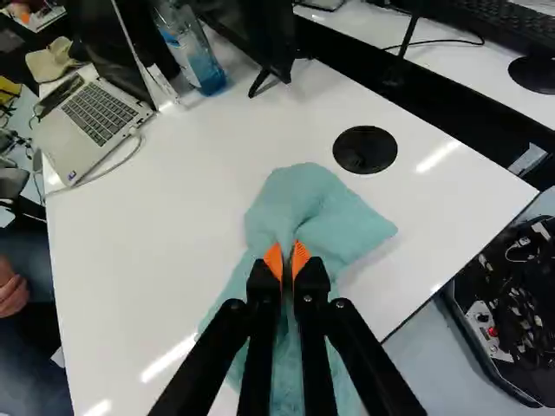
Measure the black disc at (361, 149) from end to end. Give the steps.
True size ≈ 8.9 cm
Edge pixels: (333, 149), (397, 149)
Size in pixels = 397 − 333 = 64 px
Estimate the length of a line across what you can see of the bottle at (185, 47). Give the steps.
True size ≈ 6.5 cm
Edge pixels: (173, 54), (205, 37)
Size in pixels = √((205 − 173)² + (54 − 37)²) = 36 px
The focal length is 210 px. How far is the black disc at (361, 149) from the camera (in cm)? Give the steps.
Distance from the camera = focal length × true size / size in pixels = 210 × 8.9 / 64 = 29.2 cm
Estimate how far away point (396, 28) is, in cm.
39.8
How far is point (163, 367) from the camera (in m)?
0.229
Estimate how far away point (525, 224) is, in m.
0.795
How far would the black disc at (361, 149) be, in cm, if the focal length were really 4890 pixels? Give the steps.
Distance from the camera = focal length × true size / size in pixels = 4890 × 8.9 / 64 = 680.0 cm
